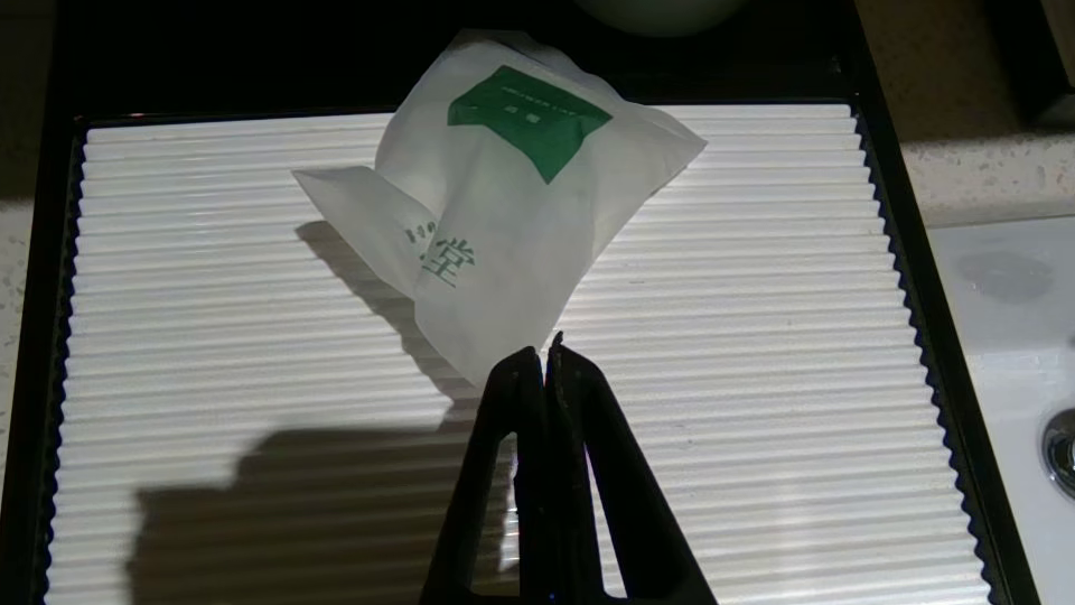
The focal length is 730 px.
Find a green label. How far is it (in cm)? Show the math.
Position in the image: (534, 112)
Edges: (474, 86), (578, 148)
Size in pixels = sqrt((578 - 474)^2 + (148 - 86)^2) = 121 px
Real size: about 2.7 cm
Depth = focal length * real size / size in pixels = 730 * 2.7 / 121 = 16.3 cm
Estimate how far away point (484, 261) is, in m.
0.14
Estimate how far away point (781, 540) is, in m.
0.16
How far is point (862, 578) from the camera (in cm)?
15.9
